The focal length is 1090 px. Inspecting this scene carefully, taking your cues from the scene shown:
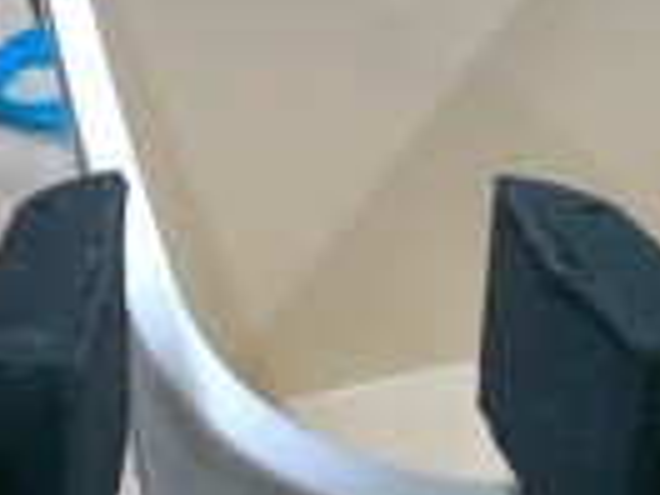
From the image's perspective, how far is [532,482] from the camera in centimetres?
9.1

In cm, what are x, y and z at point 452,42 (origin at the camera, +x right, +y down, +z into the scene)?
(3.1, -5.3, 28.0)

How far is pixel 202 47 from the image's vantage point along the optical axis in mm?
252

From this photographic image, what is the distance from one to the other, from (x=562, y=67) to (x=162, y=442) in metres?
0.215

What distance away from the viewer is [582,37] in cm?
28.7

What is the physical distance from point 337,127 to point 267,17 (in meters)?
0.043

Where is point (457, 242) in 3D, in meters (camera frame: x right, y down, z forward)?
(0.038, -0.002, 0.339)

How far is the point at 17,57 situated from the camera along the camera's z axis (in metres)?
0.580

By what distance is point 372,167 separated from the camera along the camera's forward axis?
304 mm

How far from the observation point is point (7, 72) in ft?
1.877

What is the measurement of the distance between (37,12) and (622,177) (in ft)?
1.390

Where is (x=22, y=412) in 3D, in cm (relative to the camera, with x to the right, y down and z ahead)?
(-2.1, 1.1, 7.1)

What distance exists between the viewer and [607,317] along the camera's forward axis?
79 mm

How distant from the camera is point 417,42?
0.277 metres

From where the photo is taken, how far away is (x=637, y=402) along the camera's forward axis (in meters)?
0.075
